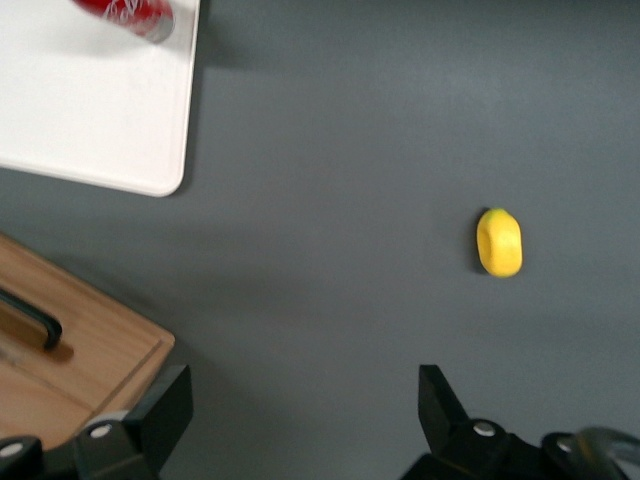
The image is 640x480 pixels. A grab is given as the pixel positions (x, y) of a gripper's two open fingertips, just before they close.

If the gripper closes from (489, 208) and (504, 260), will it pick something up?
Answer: No

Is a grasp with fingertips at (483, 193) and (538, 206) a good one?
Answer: No

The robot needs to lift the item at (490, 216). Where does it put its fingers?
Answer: [[468, 245], [522, 239]]

